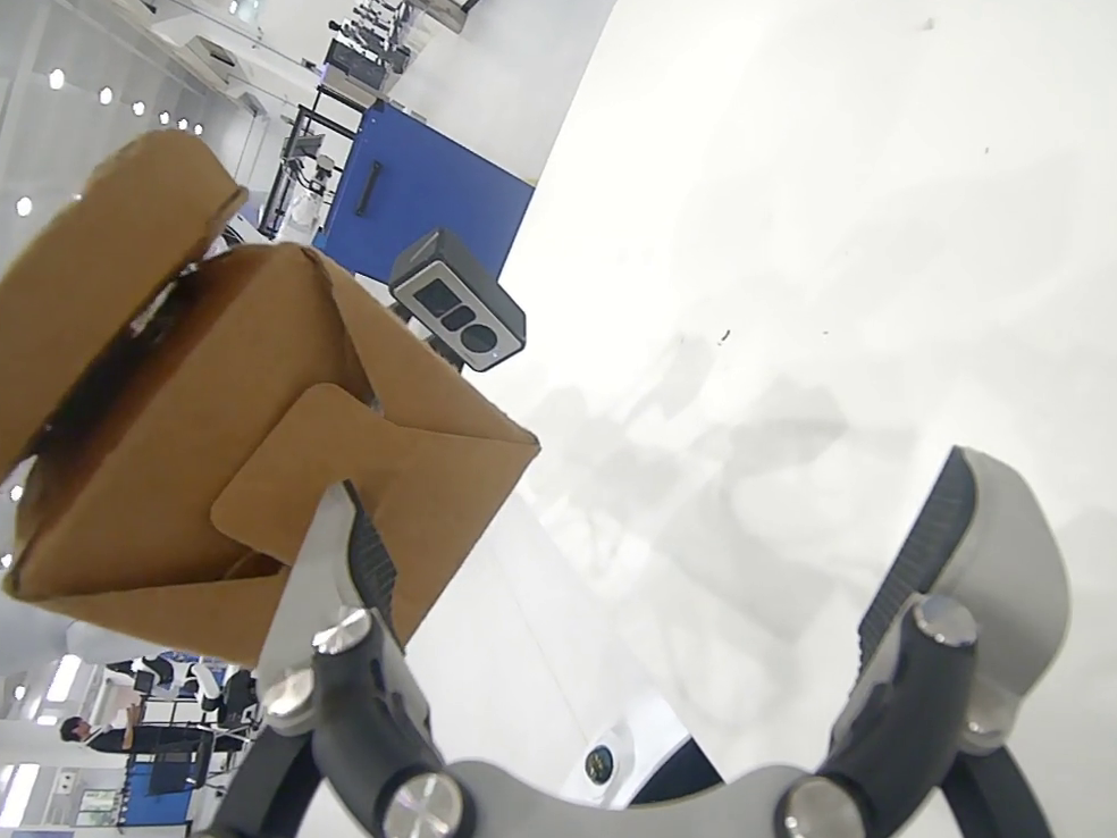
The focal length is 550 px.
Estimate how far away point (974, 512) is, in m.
0.080
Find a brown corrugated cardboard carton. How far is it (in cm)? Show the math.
Position in the image: (189, 418)
Opposite edges: (66, 613), (357, 285)
Span in the image = sqrt((357 - 66)^2 + (613 - 285)^2) = 438 px
Actual span ≈ 8.8 cm
Depth = focal length * actual span / span in the image = 550 * 8.8 / 438 = 11.1 cm
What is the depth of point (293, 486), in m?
0.127
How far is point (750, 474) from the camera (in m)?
0.313
